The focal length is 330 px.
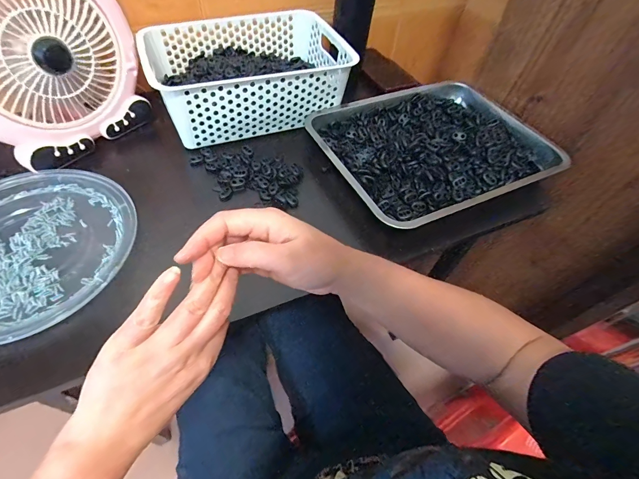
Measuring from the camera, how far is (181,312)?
0.221m

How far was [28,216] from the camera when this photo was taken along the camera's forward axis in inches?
15.71

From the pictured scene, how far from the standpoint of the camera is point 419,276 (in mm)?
305

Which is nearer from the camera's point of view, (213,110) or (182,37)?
(213,110)

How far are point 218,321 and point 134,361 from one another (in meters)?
0.057

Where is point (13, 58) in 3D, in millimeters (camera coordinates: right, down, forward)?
(-380, -225, 374)

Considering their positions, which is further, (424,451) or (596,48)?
(596,48)

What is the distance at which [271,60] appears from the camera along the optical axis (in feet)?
2.018

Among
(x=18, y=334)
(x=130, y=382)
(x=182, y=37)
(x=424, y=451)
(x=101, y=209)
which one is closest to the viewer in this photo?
(x=130, y=382)

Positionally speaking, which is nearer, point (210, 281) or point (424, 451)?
point (210, 281)

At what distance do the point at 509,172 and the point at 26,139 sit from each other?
0.714 m

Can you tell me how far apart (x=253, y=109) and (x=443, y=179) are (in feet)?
0.990

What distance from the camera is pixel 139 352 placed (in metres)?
0.208

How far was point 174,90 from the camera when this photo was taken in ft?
1.403

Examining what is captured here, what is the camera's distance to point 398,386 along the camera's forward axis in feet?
1.699

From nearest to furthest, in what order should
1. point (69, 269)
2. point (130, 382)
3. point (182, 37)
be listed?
1. point (130, 382)
2. point (69, 269)
3. point (182, 37)

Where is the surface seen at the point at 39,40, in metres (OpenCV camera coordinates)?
(-0.356, -0.254, 0.384)

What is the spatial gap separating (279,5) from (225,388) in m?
0.680

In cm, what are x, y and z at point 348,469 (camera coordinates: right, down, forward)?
(2.9, 23.6, 35.1)

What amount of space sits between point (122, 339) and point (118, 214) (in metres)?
0.269

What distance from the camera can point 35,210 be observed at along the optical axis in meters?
0.406

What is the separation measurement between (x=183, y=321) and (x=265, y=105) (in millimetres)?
380

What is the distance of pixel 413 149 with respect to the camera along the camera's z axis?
50.8 centimetres
